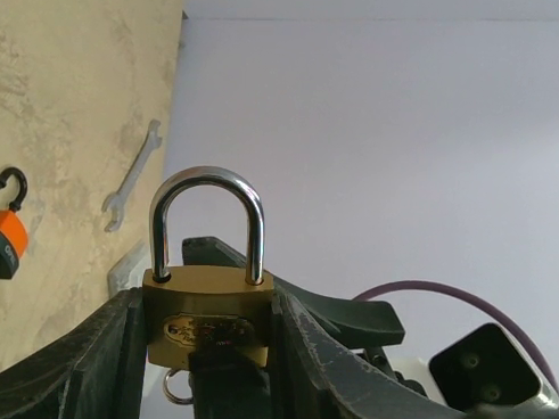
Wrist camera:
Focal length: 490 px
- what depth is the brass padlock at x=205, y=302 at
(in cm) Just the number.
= 13.2
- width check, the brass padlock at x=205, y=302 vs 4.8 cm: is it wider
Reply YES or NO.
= NO
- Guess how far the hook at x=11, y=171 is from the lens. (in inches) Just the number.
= 16.8
